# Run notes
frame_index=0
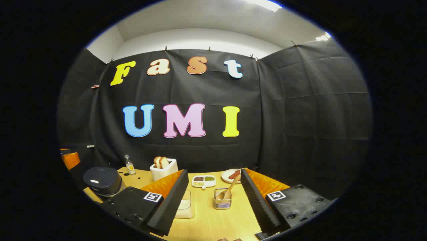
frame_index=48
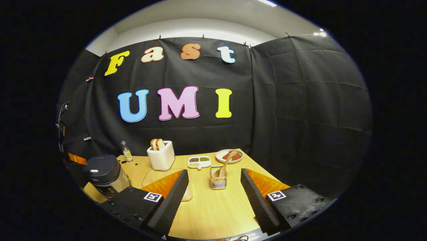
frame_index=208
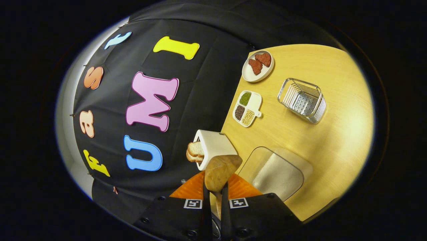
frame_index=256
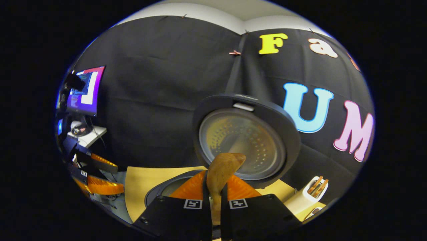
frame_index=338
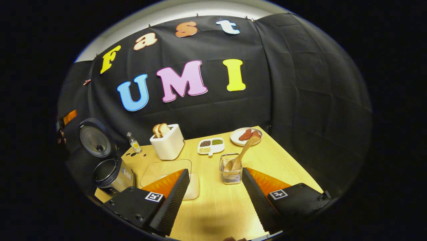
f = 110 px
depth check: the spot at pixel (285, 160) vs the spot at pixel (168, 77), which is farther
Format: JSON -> {"result": "spot at pixel (168, 77)"}
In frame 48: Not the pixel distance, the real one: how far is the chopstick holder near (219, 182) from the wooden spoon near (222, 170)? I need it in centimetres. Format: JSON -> {"result_cm": 7.4}
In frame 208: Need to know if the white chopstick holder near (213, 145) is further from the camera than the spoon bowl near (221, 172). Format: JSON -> {"result": true}
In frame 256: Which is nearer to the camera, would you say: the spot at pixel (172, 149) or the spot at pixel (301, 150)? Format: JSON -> {"result": "spot at pixel (301, 150)"}
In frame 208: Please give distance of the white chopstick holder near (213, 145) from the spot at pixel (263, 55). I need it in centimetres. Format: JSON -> {"result_cm": 53.4}
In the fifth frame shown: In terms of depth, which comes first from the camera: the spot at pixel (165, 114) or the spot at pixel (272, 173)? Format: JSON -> {"result": "spot at pixel (272, 173)"}
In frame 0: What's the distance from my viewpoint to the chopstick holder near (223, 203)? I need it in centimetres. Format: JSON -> {"result_cm": 34.6}
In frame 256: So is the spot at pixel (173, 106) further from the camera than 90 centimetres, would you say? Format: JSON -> {"result": false}
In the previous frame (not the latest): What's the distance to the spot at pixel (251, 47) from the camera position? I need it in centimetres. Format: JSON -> {"result_cm": 71.2}
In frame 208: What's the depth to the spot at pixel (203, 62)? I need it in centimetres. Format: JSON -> {"result_cm": 62.6}
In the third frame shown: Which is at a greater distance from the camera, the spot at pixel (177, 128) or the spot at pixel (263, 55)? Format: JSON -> {"result": "spot at pixel (177, 128)"}
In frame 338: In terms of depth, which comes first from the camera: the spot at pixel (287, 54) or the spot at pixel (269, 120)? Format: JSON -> {"result": "spot at pixel (287, 54)"}
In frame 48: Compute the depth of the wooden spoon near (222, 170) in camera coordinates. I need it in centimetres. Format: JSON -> {"result_cm": 47.1}
